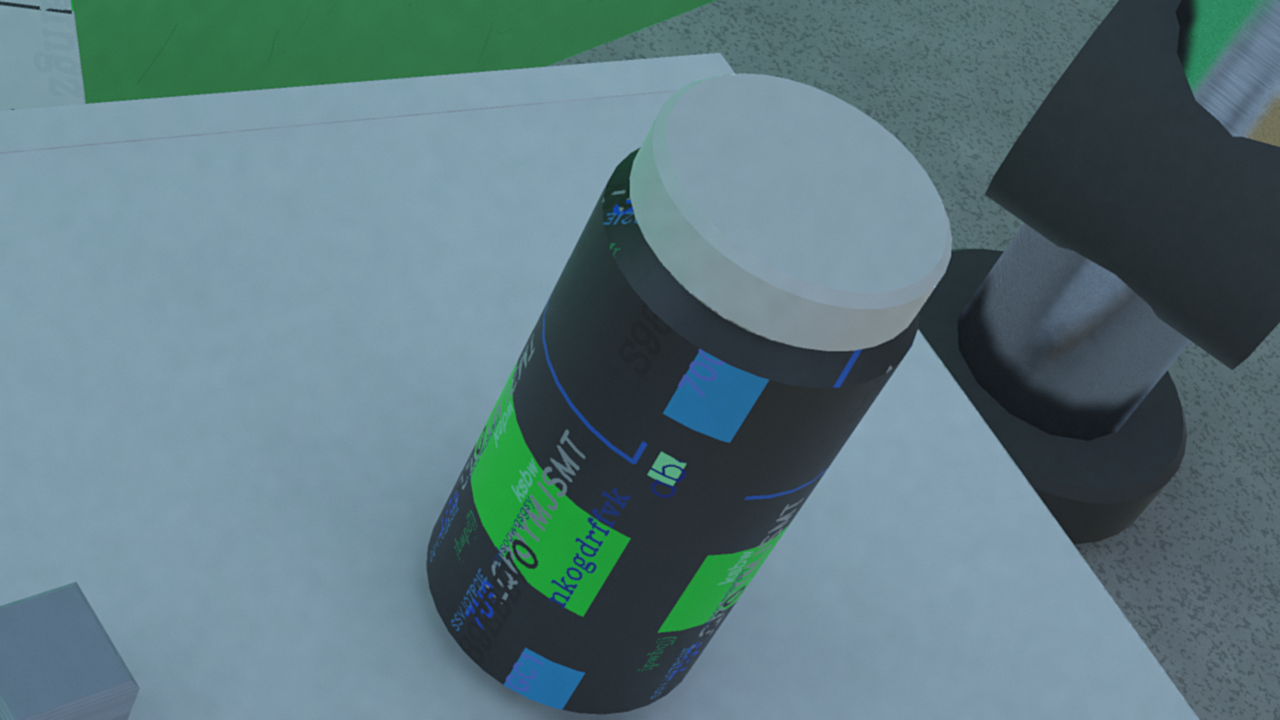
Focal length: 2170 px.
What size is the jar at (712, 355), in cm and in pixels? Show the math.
True size ≈ 13.8 cm
Edges: (536, 701), (842, 101)
Apparent size = √((842 − 536)² + (701 − 101)²) = 674 px
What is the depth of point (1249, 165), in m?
0.764
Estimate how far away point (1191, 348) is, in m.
1.000
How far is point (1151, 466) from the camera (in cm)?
87.5
